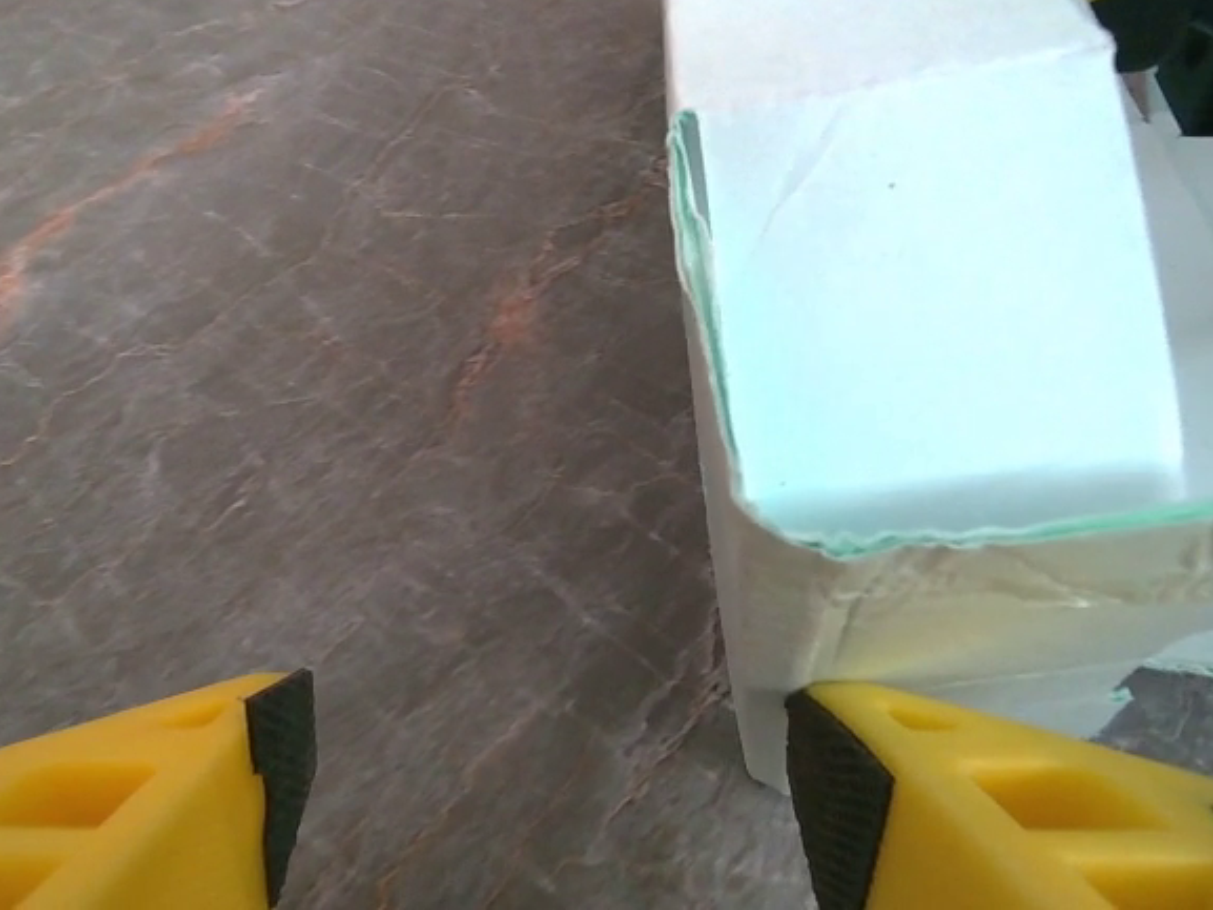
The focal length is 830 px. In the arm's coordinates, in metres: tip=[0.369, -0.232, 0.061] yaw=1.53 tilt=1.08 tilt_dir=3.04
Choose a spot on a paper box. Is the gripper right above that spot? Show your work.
Paper box: at (915, 301)
Where the gripper would land: (527, 799)
Gap right in the picture ≈ 0.026 m
Gap up in the picture ≈ 0.021 m
Picture right, in the arm's axes = (cos(yaw), sin(yaw)) = (cos(1.53), sin(1.53)) = (0.041, 0.999)
Picture up, in the arm's axes = (-sin(yaw), cos(yaw)) = (-0.999, 0.041)
Move = gap right · picture right + gap up · picture up = 0.026 · (0.041, 0.999) + 0.021 · (-0.999, 0.041) = (-0.020, 0.027) m
Goal = tip + move = (0.369, -0.232) + (-0.020, 0.027) = (0.349, -0.205) m
Distance to move = √((-0.020)² + 0.027²) = 0.034 m
Lined up (within 0.02 m)? 0.034 ≥ 0.02, so no
